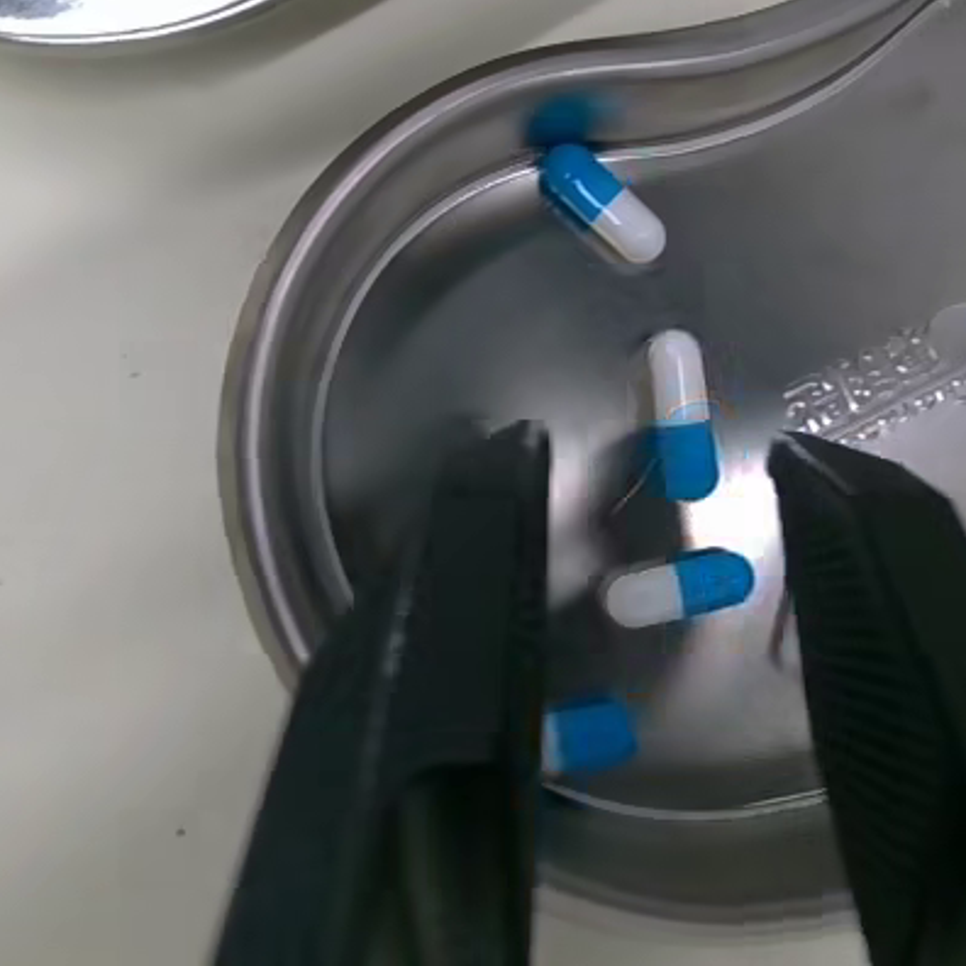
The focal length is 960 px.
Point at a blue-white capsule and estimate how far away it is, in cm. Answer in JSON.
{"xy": [574, 174], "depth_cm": 12.8}
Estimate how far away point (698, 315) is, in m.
0.14
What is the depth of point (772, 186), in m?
0.14
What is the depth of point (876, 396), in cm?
14.0
